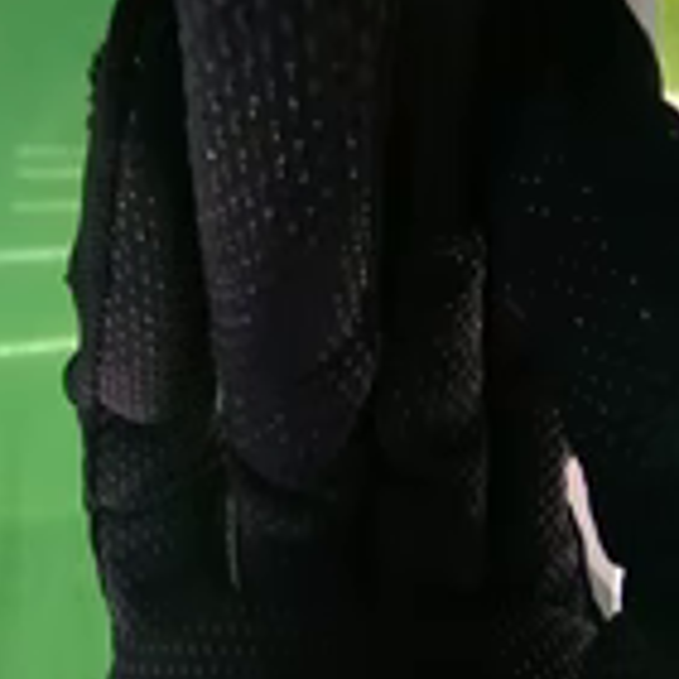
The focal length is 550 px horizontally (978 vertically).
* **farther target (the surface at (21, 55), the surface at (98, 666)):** surface at (98, 666)
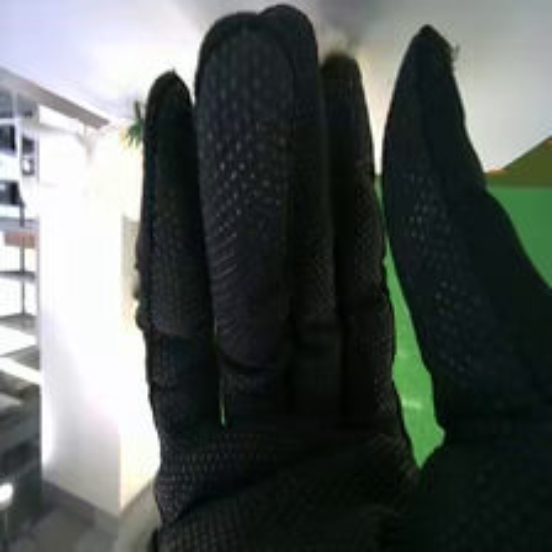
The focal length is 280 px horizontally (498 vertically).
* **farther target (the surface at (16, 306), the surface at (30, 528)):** surface at (16, 306)
